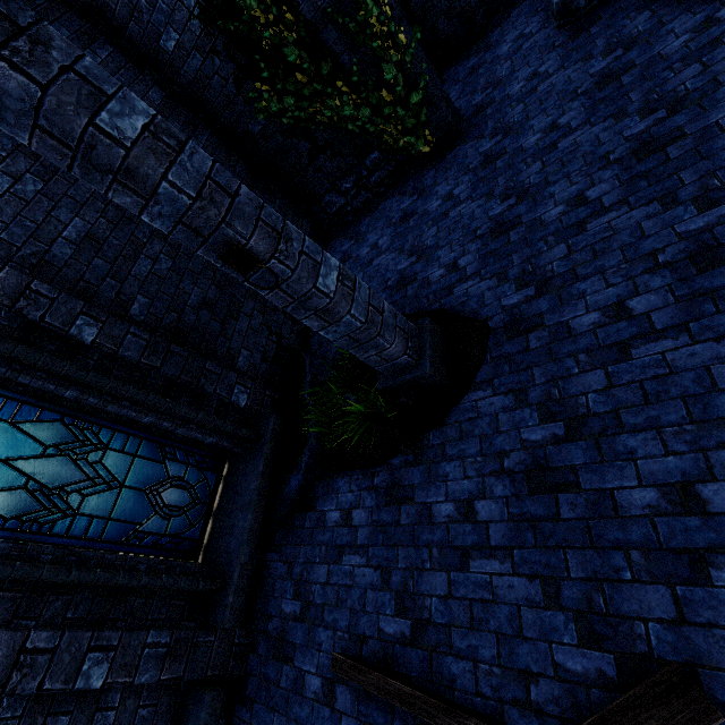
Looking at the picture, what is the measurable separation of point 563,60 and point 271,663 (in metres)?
8.45

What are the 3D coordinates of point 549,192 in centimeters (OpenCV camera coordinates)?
(215, -195, 415)

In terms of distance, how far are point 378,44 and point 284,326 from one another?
4.25 metres

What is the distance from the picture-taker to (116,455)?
4.24m

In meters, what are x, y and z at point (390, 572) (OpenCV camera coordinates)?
(0.26, 1.99, 3.44)

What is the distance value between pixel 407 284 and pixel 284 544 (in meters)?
3.87

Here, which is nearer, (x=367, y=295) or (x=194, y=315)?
(x=367, y=295)

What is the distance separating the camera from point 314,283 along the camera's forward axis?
288 cm

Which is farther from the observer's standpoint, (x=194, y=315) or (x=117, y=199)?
(x=194, y=315)

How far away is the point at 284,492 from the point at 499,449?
9.23 feet

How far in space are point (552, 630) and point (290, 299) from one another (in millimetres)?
3026

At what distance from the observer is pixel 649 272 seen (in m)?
3.01

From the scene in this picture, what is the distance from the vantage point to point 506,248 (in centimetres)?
423

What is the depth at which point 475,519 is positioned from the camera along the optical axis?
10.2 ft

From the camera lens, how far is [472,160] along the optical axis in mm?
5508

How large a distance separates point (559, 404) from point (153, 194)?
3358mm

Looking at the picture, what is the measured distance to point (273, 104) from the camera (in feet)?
19.6

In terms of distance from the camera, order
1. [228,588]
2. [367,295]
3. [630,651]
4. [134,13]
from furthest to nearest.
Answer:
[134,13] > [228,588] > [367,295] > [630,651]

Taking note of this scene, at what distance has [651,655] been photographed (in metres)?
2.07

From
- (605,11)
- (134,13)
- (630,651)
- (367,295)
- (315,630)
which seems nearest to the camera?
(630,651)

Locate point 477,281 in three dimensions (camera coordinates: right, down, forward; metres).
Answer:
(1.37, -0.97, 4.32)

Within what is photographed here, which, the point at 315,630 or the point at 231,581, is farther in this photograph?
the point at 231,581

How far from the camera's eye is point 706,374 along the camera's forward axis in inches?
96.8
